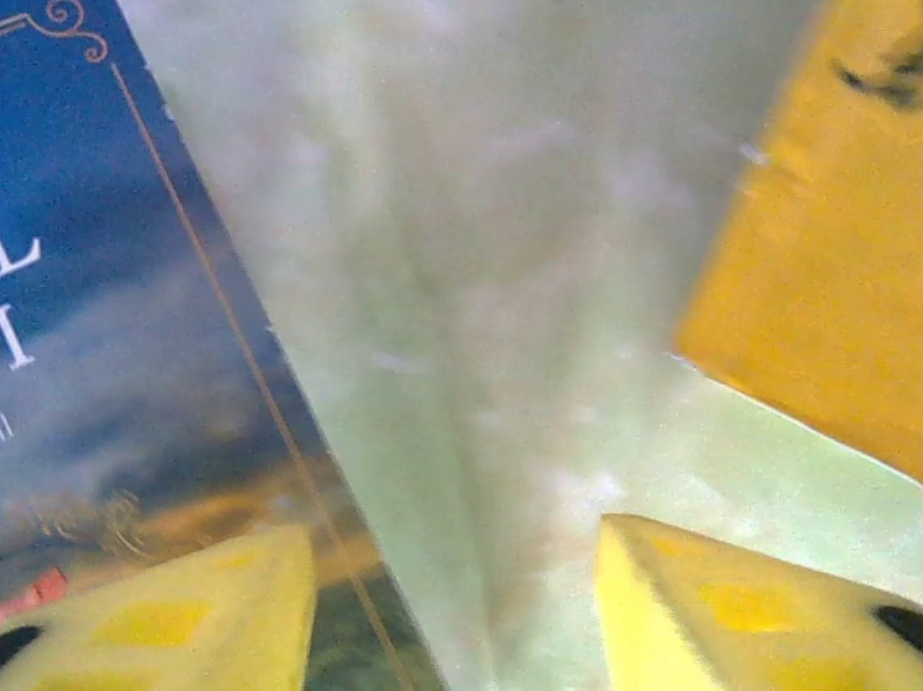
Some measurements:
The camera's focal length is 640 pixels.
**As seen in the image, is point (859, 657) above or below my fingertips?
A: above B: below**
B: below

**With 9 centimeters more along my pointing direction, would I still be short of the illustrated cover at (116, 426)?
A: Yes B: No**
B: No

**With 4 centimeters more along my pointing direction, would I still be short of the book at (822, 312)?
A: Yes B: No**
B: No

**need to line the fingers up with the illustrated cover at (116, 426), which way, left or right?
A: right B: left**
B: left

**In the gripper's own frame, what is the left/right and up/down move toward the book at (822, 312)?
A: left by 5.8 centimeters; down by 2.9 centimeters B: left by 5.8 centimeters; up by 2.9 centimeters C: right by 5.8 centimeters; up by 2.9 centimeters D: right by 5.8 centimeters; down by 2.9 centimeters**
C: right by 5.8 centimeters; up by 2.9 centimeters

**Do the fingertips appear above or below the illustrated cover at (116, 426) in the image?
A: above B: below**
B: below

